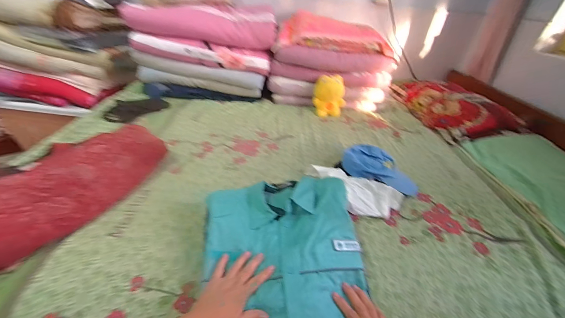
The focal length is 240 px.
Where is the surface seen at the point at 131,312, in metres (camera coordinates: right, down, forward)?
(-0.296, 0.302, 0.465)

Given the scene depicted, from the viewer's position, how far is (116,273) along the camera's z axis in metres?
0.509

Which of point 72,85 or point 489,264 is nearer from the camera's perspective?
point 489,264

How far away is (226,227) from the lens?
1.811ft

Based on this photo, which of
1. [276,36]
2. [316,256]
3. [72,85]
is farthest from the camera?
[72,85]

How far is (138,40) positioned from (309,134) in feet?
3.063

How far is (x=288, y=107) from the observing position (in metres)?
1.306

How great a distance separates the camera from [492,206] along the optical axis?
808mm

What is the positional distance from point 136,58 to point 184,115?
41.5 cm

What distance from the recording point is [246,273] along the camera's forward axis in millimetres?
479

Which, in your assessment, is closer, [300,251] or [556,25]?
[300,251]

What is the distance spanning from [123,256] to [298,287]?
40.0 cm

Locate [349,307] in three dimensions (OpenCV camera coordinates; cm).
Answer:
(13.0, 28.9, 46.2)

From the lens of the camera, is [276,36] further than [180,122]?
Yes

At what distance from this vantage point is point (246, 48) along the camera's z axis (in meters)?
1.184

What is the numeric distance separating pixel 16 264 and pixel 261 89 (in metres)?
1.105

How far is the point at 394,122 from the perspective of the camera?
1290 mm

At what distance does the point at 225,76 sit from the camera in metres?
1.252

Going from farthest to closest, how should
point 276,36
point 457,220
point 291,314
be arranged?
1. point 276,36
2. point 457,220
3. point 291,314

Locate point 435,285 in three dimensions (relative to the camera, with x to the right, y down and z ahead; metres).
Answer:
(0.356, 0.296, 0.553)

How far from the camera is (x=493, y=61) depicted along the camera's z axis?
146.3cm

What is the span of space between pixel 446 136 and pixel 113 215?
140.3 centimetres

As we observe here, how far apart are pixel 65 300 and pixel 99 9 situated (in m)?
1.519
